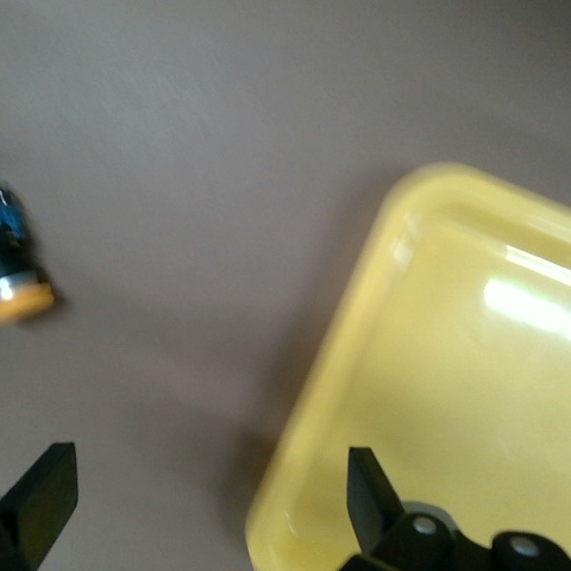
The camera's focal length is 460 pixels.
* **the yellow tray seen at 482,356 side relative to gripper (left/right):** Right.
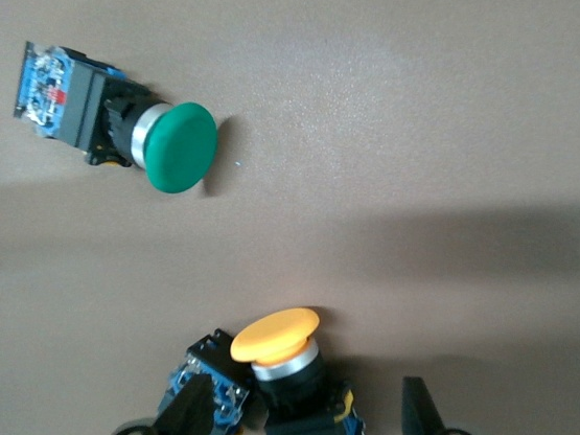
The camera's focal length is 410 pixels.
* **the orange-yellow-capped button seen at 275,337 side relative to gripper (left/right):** Left.
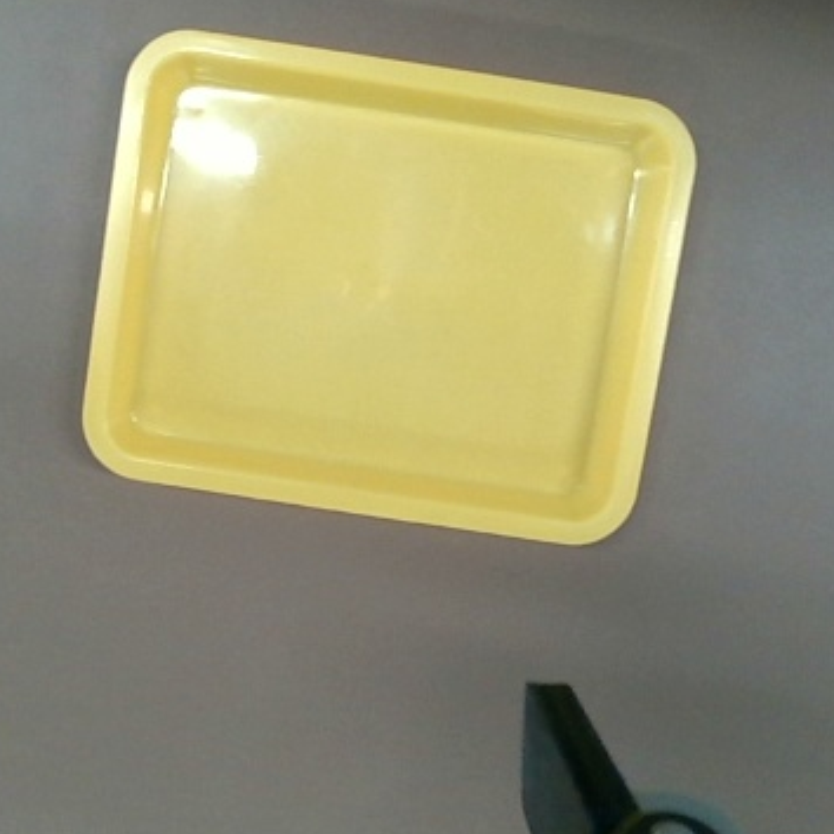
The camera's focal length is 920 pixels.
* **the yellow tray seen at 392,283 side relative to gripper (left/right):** Right.
